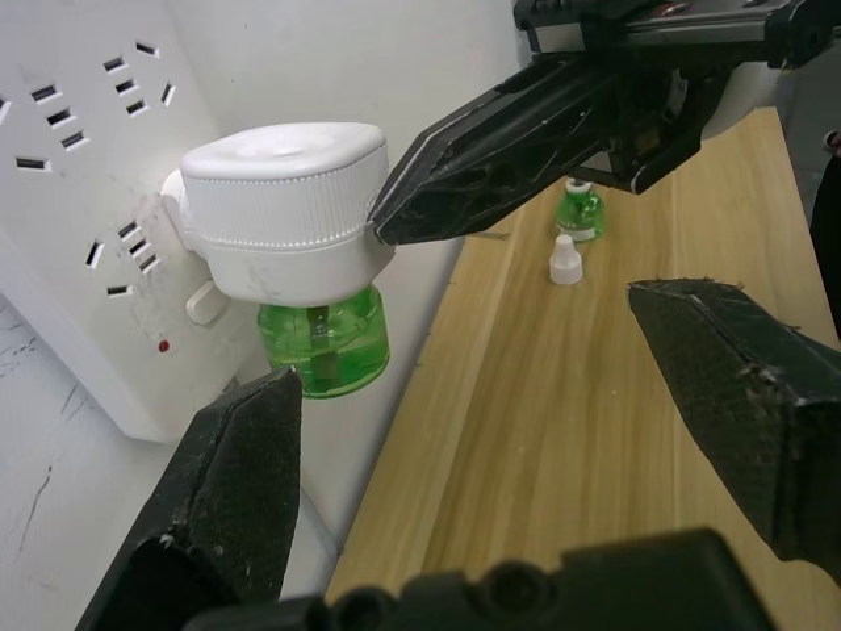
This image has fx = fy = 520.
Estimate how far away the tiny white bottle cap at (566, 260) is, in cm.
37.4
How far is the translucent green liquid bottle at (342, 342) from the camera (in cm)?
16.2
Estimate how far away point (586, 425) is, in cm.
29.9
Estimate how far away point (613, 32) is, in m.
0.129
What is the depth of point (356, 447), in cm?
32.6
